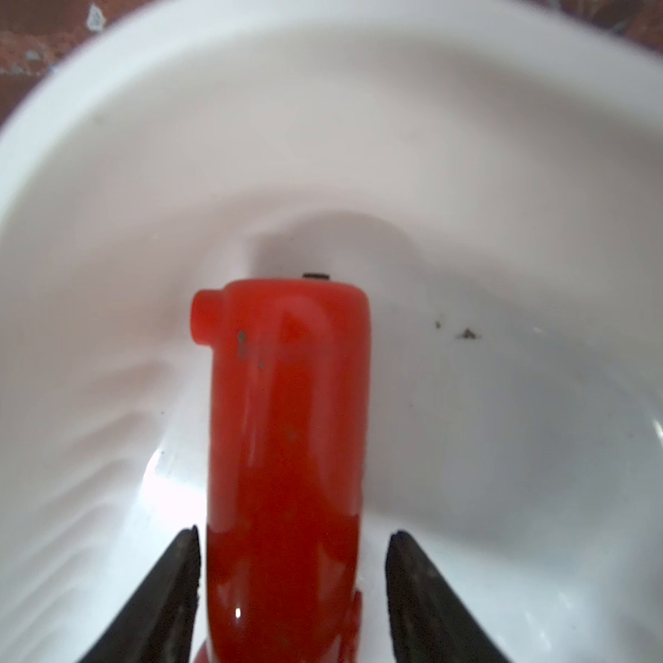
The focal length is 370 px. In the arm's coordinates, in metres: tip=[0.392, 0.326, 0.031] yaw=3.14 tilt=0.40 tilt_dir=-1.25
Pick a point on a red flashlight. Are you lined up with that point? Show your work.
Red flashlight: at (287, 429)
Where the gripper would land: (291, 546)
Offset right in the image ~ 0.001 m
Offset up in the image ~ 0.036 m
Image right, in the arm's axes = (cos(yaw), sin(yaw)) = (cos(3.14), sin(3.14)) = (-1.000, 0.002)
Image up, in the arm's axes = (-sin(yaw), cos(yaw)) = (-0.002, -1.000)
Move = offset right * image right + offset up * image up = 0.001 * (-1.000, 0.002) + 0.036 * (-0.002, -1.000) = (-0.001, -0.036) m
Target = tip + move = (0.392, 0.326) + (-0.001, -0.036) = (0.391, 0.290) m
Distance to move = sqrt((-0.001)**2 + (-0.036)**2) = 0.036 m
Lined up (within 0.02 m)? 0.036 >= 0.02, so no
